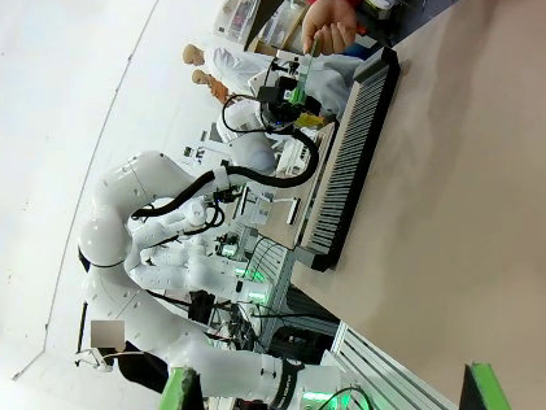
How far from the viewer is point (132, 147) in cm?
481.2

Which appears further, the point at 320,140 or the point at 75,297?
the point at 75,297

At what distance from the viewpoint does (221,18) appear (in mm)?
4755

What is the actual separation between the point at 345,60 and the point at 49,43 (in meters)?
3.746

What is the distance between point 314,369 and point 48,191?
14.821 feet

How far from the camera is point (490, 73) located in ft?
1.811

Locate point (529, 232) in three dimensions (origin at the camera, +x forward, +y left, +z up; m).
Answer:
(0.391, -0.241, -0.023)

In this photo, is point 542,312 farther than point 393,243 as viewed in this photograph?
No

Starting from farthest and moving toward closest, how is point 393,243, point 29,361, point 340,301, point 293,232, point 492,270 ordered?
point 29,361
point 293,232
point 340,301
point 393,243
point 492,270

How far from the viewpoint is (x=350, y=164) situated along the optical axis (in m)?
0.962

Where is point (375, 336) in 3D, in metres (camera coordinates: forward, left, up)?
(0.630, -0.144, -0.186)

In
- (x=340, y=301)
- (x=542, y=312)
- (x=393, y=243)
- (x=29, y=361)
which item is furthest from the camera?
(x=29, y=361)

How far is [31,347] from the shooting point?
15.577ft

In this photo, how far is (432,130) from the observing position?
67.7 cm

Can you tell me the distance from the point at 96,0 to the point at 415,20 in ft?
11.182

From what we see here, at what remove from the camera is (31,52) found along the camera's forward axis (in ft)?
15.015

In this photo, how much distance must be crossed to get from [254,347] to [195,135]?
126.68 inches

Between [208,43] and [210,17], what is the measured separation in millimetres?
306

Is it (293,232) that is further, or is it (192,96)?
(192,96)

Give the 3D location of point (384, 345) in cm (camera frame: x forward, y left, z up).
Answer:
(59.3, -14.9, -18.9)

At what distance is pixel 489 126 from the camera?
522 mm

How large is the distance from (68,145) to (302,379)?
4498 millimetres

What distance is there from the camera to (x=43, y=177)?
4690 mm
